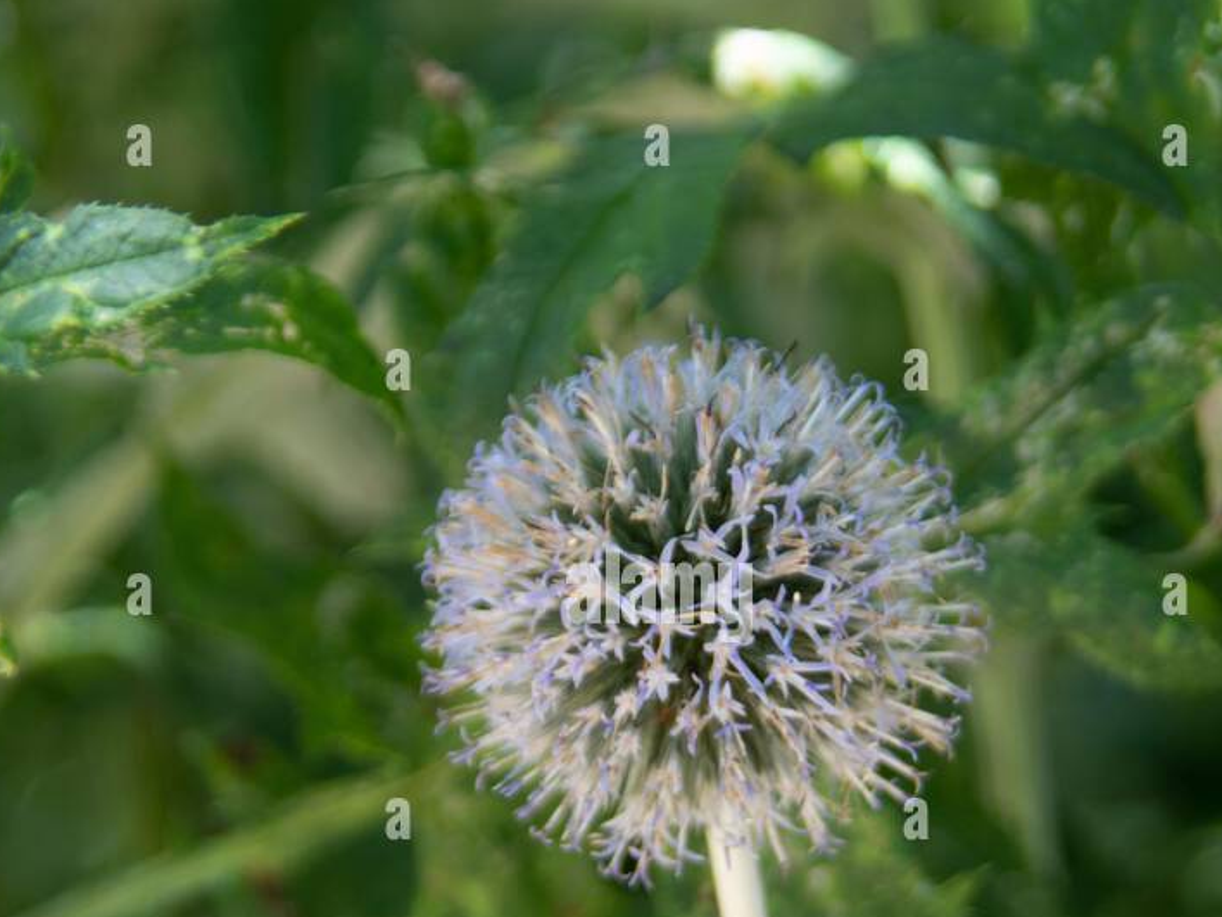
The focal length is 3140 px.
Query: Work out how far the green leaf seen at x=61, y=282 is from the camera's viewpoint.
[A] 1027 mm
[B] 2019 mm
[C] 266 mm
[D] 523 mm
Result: C
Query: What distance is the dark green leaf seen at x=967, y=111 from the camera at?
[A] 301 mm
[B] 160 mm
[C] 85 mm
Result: A
